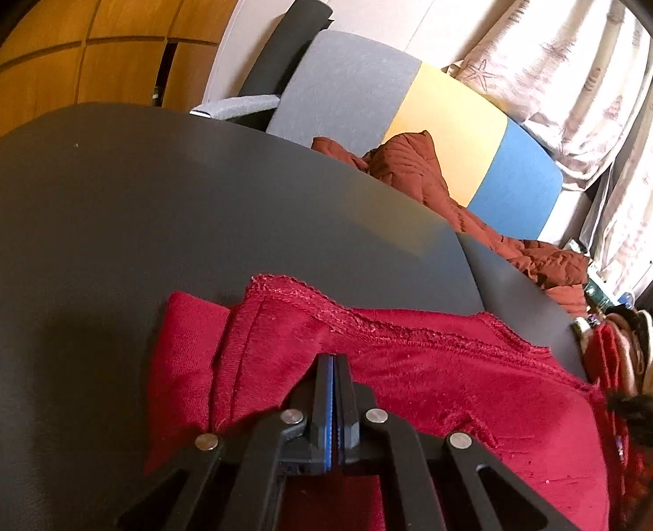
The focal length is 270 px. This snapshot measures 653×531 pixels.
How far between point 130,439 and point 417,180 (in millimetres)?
656

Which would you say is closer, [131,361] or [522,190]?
[131,361]

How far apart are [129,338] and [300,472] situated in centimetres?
10.7

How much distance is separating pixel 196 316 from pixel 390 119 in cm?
88.5

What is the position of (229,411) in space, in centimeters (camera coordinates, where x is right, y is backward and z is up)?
(-3.8, -8.9, -5.5)

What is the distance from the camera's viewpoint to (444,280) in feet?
0.899

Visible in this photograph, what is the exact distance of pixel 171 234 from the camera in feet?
0.559

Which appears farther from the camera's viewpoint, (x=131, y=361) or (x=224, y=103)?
(x=224, y=103)

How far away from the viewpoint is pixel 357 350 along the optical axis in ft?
0.457

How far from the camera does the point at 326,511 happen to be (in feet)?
0.238

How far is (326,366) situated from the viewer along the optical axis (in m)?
0.108

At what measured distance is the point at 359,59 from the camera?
2.382ft

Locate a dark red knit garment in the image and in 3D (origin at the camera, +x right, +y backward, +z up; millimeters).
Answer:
[423,379], at (54, -133, -61)

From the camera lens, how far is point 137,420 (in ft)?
0.270

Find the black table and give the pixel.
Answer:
(158, 202)

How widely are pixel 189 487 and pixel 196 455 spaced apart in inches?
0.50

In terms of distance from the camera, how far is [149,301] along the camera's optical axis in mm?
128

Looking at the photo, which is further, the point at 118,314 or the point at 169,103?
the point at 169,103

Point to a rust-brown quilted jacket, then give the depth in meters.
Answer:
[414, 167], 0.612 meters

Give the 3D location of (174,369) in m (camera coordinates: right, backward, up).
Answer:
(-0.067, -0.099, -0.043)
